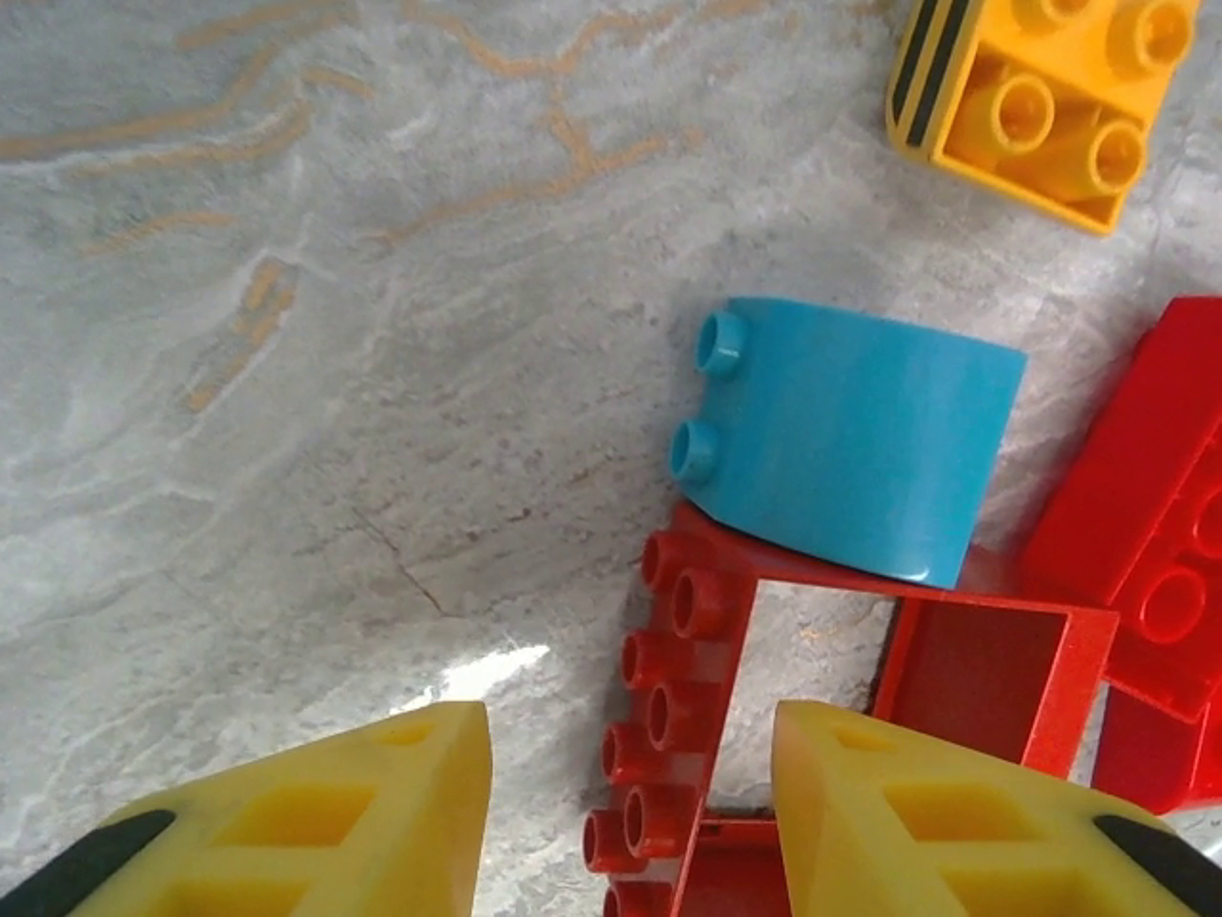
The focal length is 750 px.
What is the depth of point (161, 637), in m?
0.106
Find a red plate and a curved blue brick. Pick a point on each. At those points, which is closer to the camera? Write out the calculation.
Red plate: at (1146, 533), depth: about 11.5 cm
Curved blue brick: at (852, 449), depth: about 9.5 cm
Depths: 9.5 < 11.5
Closer to the camera: curved blue brick
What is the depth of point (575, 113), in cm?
10.3
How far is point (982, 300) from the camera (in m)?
0.124
